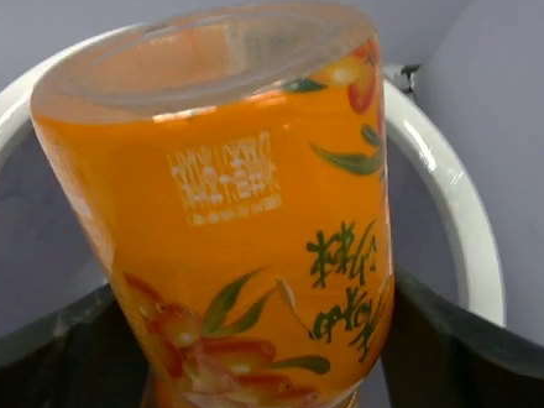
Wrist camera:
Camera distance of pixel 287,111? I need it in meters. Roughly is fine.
That's 0.07 m.

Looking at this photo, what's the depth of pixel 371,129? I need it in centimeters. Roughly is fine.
About 9 cm.

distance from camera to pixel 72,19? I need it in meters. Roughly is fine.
It's roughly 0.43 m from the lens.

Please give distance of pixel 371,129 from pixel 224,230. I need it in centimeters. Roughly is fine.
About 3 cm.

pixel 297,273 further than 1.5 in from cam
Yes.

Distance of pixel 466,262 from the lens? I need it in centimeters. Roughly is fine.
Its depth is about 23 cm.

